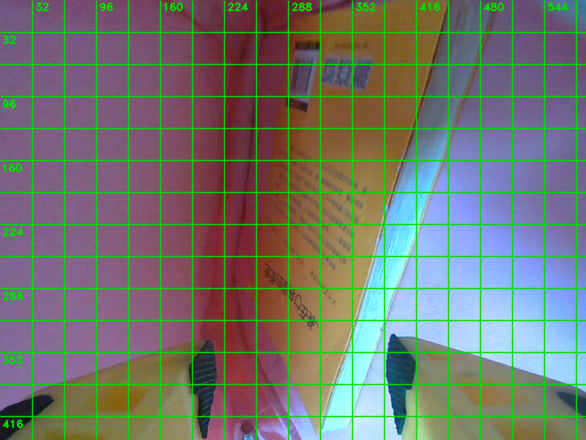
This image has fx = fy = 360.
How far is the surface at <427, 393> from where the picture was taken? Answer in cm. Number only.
6.6

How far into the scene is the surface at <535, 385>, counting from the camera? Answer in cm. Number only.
6.4

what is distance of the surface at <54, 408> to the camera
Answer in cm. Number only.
6.1

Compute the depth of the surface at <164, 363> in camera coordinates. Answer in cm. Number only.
7.6

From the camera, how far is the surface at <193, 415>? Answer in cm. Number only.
7.7

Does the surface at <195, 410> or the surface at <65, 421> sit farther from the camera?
surface at <195, 410>

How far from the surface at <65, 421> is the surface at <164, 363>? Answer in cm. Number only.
2.1

